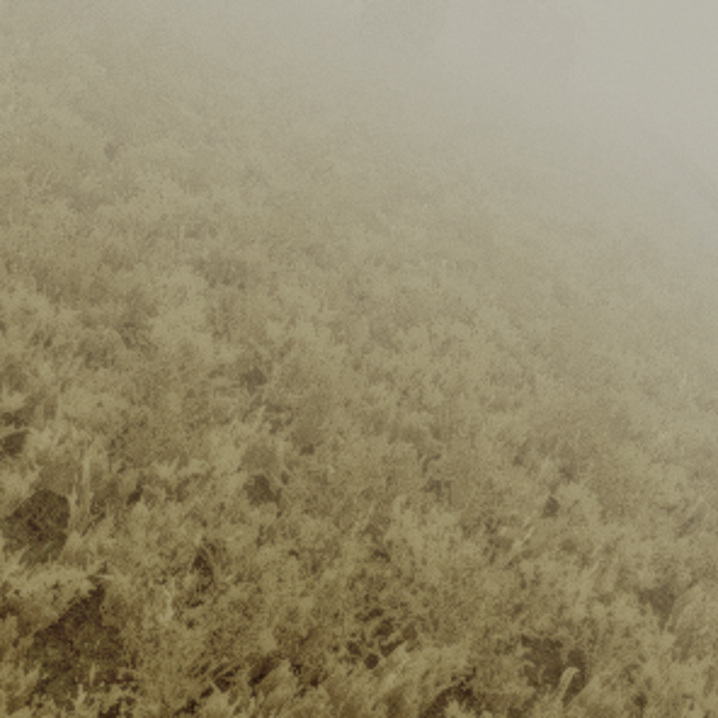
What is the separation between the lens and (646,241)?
48.0ft

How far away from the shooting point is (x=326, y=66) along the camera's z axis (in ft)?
58.0

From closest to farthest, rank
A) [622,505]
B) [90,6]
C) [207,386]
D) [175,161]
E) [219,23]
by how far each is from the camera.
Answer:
[207,386] < [622,505] < [175,161] < [90,6] < [219,23]

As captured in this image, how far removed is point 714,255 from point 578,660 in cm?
1273

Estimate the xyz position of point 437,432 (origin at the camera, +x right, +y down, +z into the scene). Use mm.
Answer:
(706, 577, 6669)

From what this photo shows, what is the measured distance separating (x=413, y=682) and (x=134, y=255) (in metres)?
4.33

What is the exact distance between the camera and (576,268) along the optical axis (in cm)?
1139

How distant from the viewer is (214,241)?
7.75 meters

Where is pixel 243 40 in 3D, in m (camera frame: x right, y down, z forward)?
(-2.41, -6.90, 16.48)

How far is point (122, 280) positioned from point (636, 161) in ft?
79.5

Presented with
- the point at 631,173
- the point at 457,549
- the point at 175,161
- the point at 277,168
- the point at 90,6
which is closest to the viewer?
the point at 457,549

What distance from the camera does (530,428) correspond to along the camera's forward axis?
22.6 ft

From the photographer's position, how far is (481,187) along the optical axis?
13806 millimetres

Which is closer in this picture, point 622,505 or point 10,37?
point 622,505

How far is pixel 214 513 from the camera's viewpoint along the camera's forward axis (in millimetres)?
4915

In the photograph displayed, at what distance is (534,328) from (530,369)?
4.06 feet

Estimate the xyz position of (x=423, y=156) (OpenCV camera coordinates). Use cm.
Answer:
(126, -390, 1444)

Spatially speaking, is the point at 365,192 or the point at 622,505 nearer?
the point at 622,505

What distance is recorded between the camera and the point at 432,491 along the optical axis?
6.06 meters

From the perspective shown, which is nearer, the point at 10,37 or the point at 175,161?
the point at 175,161

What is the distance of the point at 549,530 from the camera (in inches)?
209

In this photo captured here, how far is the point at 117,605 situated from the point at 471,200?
9.88 metres
